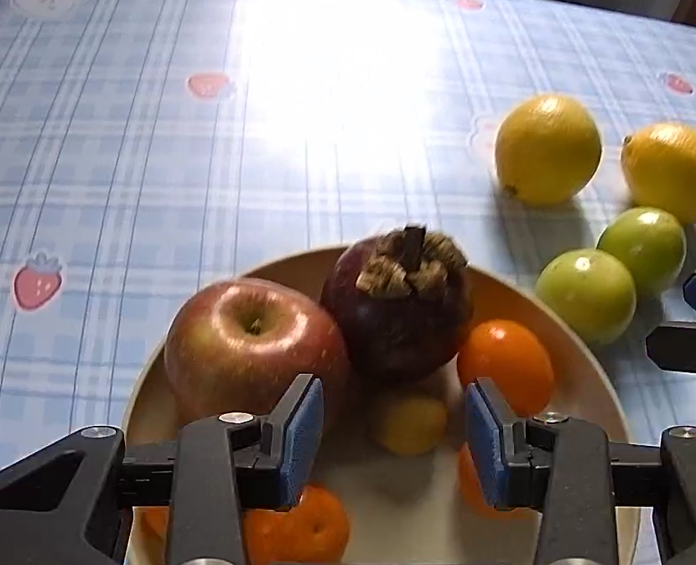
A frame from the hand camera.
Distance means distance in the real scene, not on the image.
What's the length of the vector from the point at (365, 543) to the point at (272, 225)?
Answer: Roughly 0.151 m.
Based on this photo, what's the distance between the point at (275, 399) and the point at (163, 352)?
Answer: They're about 0.058 m apart.
Tell me the distance from the viewpoint to the point at (238, 11).
Answer: Looks like 0.390 m.
